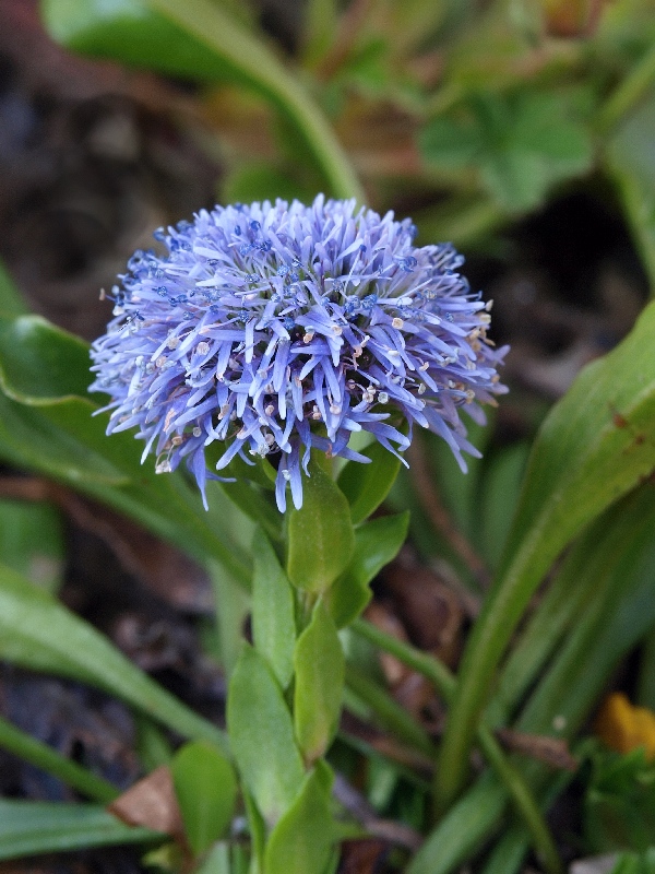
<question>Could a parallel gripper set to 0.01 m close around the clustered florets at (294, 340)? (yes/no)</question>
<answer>no</answer>
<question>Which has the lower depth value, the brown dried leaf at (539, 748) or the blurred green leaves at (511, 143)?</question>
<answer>the brown dried leaf</answer>
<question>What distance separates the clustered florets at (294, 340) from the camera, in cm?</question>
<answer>7.2 cm</answer>
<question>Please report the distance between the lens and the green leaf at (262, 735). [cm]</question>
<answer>7.8 cm</answer>
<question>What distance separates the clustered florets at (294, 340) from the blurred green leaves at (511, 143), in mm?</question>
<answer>60 mm</answer>
